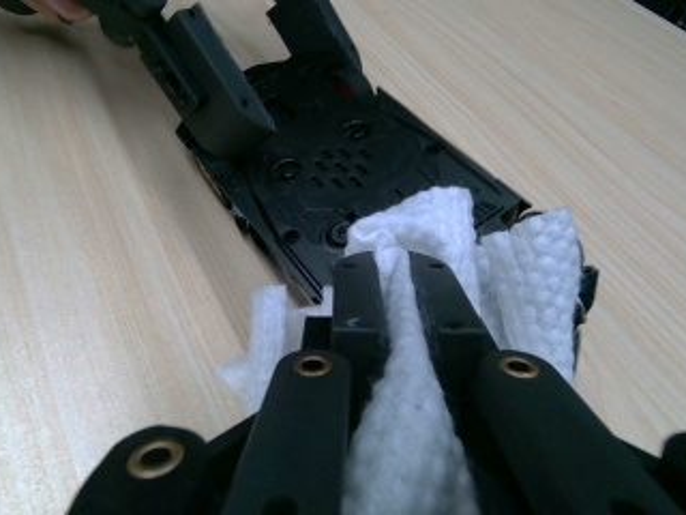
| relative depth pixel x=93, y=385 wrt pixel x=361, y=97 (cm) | -5 |
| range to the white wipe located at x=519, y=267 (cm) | 10 |
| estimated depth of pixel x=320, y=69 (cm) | 19 |
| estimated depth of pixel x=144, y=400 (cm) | 12 |
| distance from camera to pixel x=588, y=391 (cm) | 15 |
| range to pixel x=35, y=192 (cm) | 16 |
